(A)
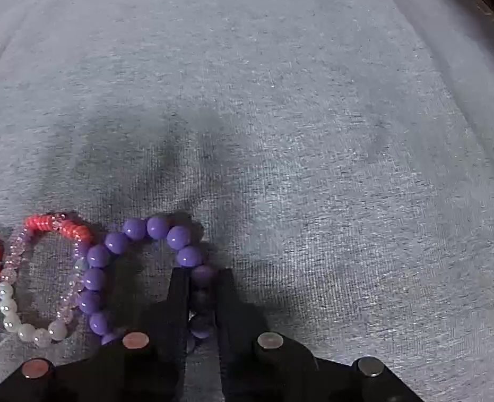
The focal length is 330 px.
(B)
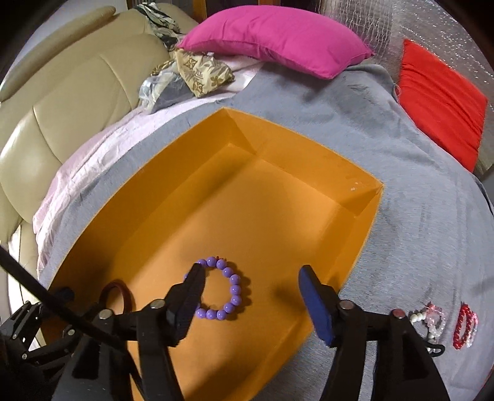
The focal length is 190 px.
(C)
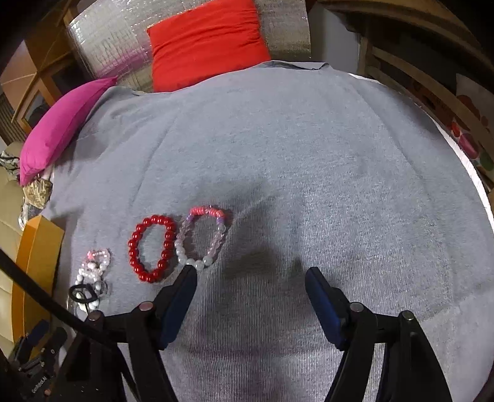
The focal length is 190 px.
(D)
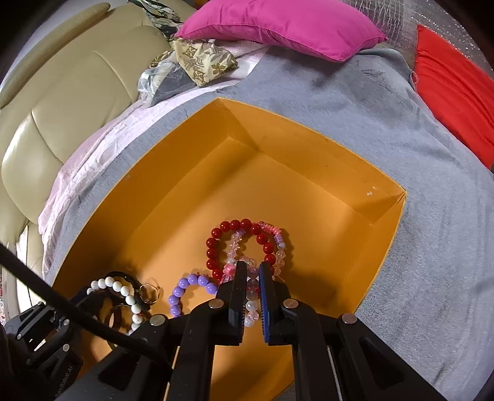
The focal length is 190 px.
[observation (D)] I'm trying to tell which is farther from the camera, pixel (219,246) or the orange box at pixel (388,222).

Pixel (219,246)

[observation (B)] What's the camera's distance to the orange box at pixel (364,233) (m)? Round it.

0.12 m

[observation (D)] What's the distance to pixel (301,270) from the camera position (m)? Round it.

0.15 m

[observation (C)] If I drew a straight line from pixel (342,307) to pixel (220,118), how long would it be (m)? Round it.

0.27 m

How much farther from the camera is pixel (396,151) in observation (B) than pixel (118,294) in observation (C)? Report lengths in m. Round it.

0.11 m

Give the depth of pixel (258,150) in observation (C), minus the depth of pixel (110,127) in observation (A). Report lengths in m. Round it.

0.05 m

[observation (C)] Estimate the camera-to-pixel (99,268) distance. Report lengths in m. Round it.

0.16 m

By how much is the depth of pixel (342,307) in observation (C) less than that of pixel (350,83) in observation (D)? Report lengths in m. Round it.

0.17 m

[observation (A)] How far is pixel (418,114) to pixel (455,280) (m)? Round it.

0.09 m

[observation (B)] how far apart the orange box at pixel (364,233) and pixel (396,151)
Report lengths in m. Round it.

0.26 m

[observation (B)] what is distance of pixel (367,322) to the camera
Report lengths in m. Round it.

0.06 m

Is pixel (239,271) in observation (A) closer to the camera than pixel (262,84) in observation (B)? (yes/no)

Yes

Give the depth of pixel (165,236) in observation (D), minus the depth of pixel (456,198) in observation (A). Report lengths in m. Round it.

0.04 m

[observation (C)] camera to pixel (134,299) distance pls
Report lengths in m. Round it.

0.14 m

